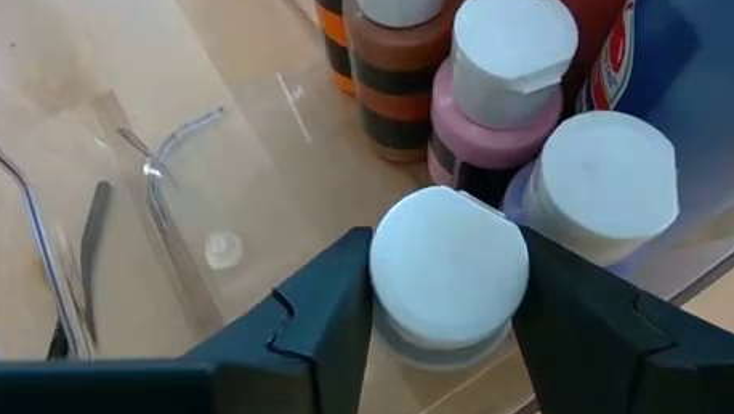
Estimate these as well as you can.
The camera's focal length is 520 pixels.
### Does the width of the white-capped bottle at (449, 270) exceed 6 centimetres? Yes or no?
No

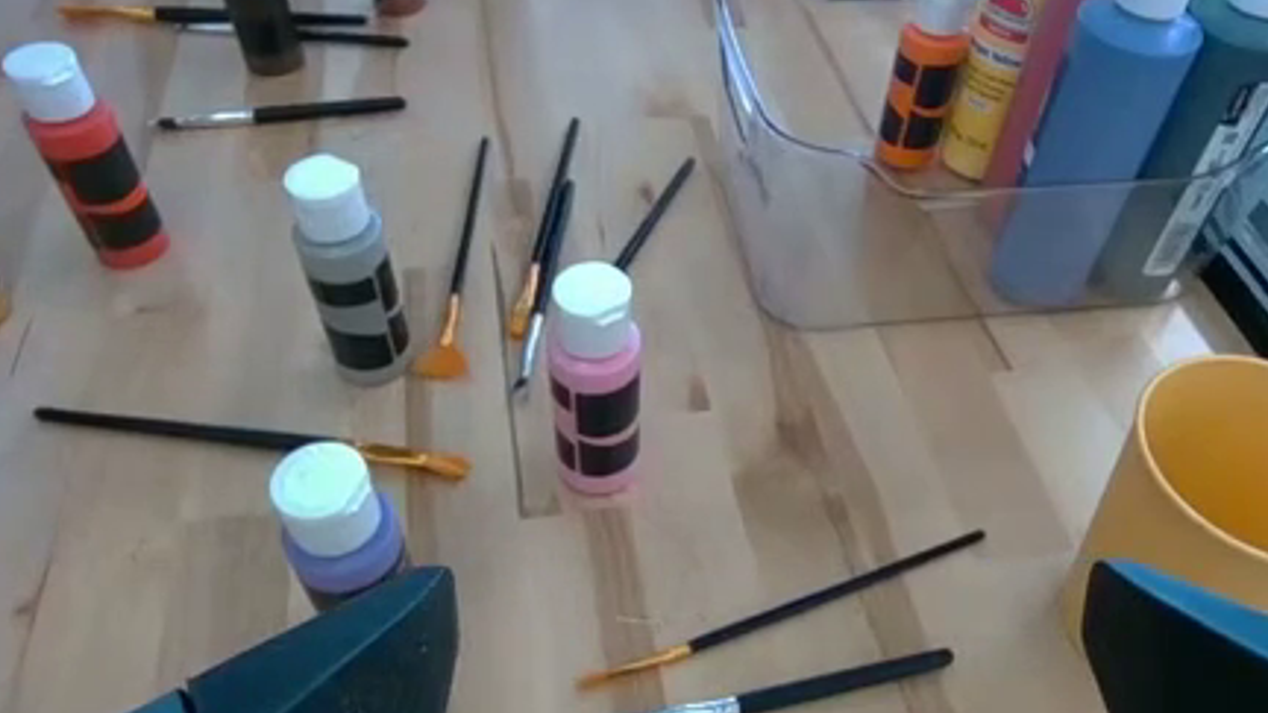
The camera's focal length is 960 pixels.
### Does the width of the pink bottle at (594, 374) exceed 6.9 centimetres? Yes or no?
No

